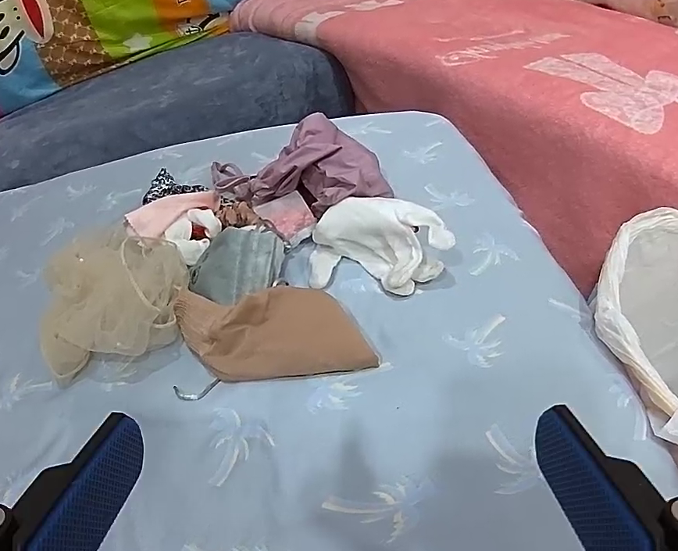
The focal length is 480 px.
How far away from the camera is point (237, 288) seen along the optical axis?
0.317 meters

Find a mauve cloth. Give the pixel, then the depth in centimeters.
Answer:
[322,166], 37.3 centimeters

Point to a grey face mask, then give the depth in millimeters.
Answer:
[240,264], 322 millimeters

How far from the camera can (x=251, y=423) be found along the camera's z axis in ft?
0.910

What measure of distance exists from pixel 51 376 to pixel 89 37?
87.0cm

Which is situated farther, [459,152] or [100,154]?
[100,154]

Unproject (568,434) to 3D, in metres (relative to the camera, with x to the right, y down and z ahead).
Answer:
(0.050, 0.035, 0.093)

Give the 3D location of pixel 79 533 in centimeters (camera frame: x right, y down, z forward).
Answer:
(-5.0, 5.0, 7.4)

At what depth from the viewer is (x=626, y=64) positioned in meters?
0.580

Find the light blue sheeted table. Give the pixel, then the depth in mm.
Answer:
[369,545], 217 mm

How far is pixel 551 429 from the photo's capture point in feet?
0.335

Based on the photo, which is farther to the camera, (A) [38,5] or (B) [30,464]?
(A) [38,5]

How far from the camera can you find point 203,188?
1.489ft

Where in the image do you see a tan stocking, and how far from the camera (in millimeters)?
(280, 338), 300 millimeters

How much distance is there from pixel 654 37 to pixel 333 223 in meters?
0.817

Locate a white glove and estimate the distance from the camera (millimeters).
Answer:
[385, 241], 358 millimeters

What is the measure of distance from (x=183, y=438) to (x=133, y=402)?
0.050 metres

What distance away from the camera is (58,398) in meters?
0.300

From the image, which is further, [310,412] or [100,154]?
[100,154]

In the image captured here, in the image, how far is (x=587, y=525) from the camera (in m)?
0.079

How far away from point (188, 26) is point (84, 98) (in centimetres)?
33.3

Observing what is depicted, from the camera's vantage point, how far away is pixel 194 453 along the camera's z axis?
26.4 centimetres

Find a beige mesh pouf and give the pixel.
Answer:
(108, 299)
